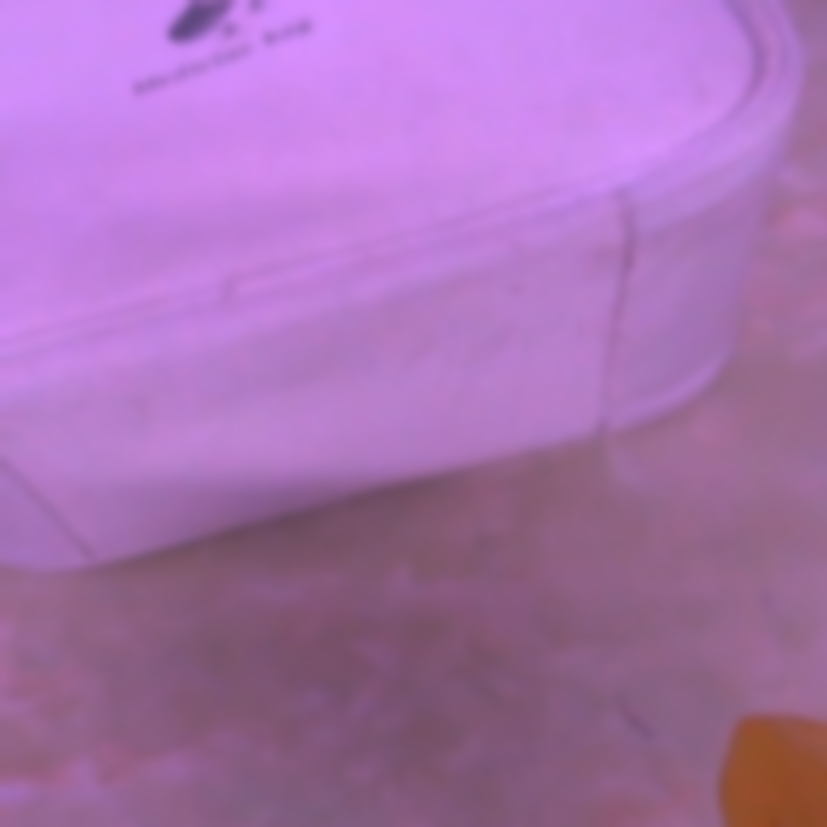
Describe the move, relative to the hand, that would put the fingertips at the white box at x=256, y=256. 1.2 cm to the left, 2.0 cm up, 10.8 cm forward.
